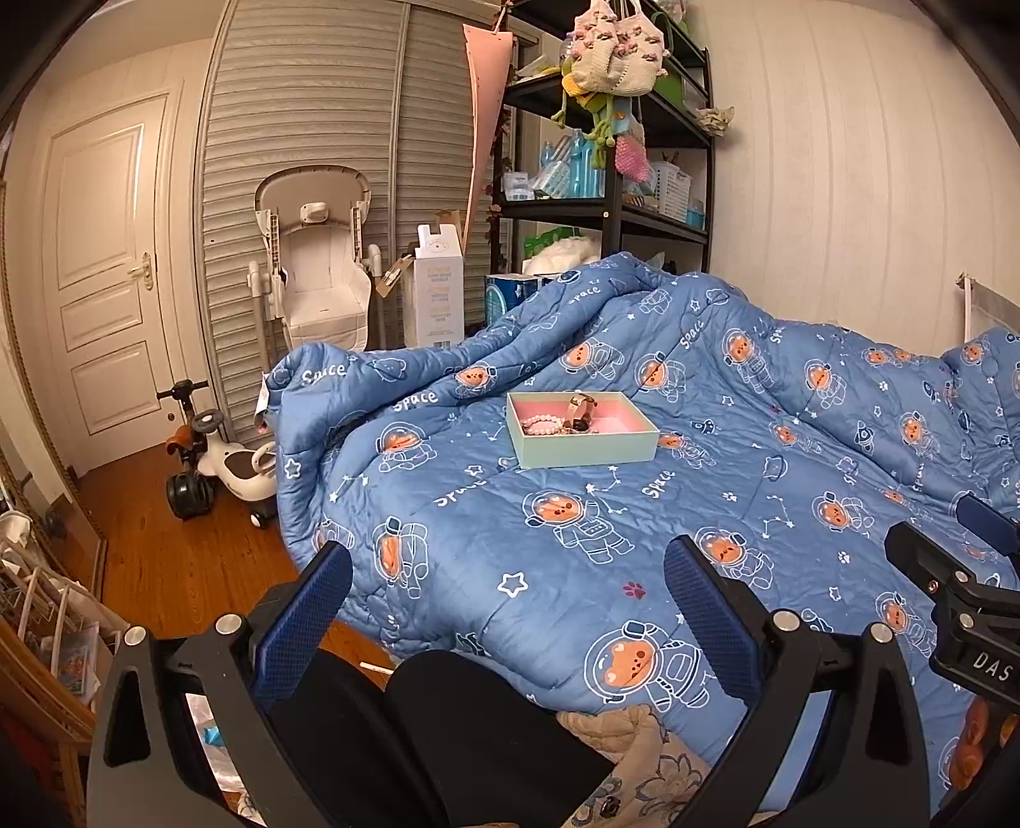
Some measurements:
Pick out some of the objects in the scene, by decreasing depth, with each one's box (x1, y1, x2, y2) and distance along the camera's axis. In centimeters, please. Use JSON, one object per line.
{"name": "beige high chair", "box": [249, 165, 382, 350], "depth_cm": 119.3}
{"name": "white ride-on toy", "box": [157, 380, 277, 528], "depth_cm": 118.3}
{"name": "black metal shelf", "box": [504, 73, 711, 149], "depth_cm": 108.0}
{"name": "black metal shelf", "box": [500, 198, 708, 245], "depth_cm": 95.1}
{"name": "white box", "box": [402, 224, 465, 348], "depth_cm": 85.6}
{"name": "light green box", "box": [506, 392, 659, 469], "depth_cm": 52.8}
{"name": "blue space quilt", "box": [267, 253, 1020, 803], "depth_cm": 52.4}

